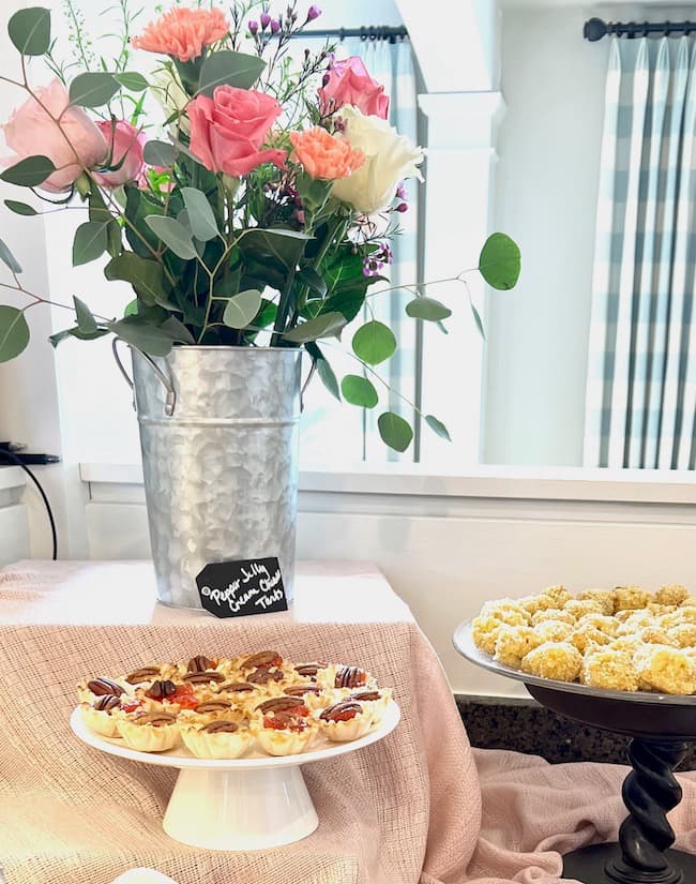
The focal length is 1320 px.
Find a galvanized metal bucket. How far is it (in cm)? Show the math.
Position in the image: (217, 459)
Edges: (200, 607), (224, 347)
Size in the image = √((224 − 200)² + (607 − 347)²) = 261 px
Physical size ≈ 21.8 cm
Distance from the camera = focal length × physical size / size in the image = 1320 × 21.8 / 261 = 110.3 cm
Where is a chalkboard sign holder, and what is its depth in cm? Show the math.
Position in the image: (242, 587)
Edges: (198, 588), (284, 586)
Size in the image = √((284 − 198)² + (588 − 586)²) = 86 px
Physical size ≈ 7.1 cm
Distance from the camera = focal length × physical size / size in the image = 1320 × 7.1 / 86 = 109.0 cm
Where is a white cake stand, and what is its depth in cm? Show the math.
Position in the image: (237, 791)
Edges: (73, 730), (384, 736)
Size in the image = √((384 − 73)² + (736 − 730)²) = 311 px
Physical size ≈ 22.4 cm
Distance from the camera = focal length × physical size / size in the image = 1320 × 22.4 / 311 = 95.1 cm
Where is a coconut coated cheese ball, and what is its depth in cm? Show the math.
Position in the image: (554, 661)
Edges: (522, 661), (581, 662)
Size in the image = √((581 − 522)² + (662 − 661)²) = 59 px
Physical size ≈ 4.5 cm
Distance from the camera = focal length × physical size / size in the image = 1320 × 4.5 / 59 = 100.7 cm
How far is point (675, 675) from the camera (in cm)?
95.1
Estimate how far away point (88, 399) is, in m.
1.41
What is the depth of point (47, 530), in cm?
134.4
